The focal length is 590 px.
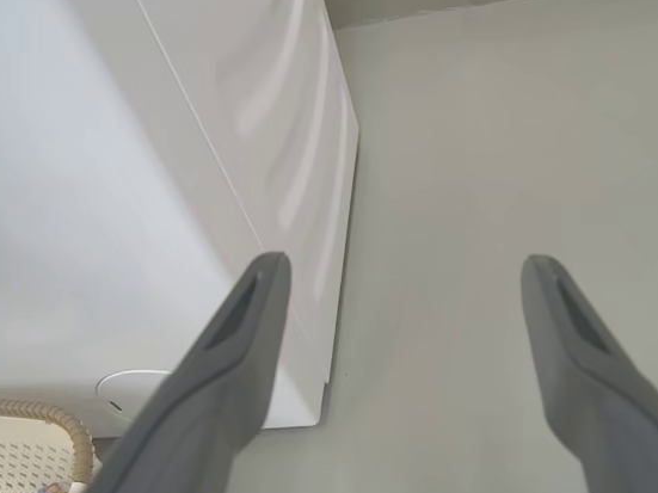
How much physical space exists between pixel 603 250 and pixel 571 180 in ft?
0.363

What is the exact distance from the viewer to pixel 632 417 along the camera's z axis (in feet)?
0.230

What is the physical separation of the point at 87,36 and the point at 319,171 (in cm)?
33.6

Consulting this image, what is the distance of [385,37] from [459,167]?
1.280 ft

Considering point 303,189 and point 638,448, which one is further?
point 303,189

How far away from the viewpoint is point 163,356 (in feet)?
1.439

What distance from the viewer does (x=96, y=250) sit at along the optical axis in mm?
356

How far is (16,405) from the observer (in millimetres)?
467

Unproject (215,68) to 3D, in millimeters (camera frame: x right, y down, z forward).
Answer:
(-71, -112, 372)

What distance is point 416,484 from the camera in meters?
0.479

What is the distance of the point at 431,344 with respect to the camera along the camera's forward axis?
0.563 m

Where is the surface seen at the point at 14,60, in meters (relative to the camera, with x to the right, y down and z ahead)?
(-0.137, -0.082, 0.267)

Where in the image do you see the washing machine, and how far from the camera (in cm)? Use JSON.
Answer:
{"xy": [44, 45], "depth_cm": 26.0}

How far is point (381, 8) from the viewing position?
1.034 meters

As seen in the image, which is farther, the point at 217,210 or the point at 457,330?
the point at 457,330

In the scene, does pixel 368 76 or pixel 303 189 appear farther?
pixel 368 76

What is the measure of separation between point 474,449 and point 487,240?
0.234m

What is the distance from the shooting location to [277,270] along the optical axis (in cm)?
10.1
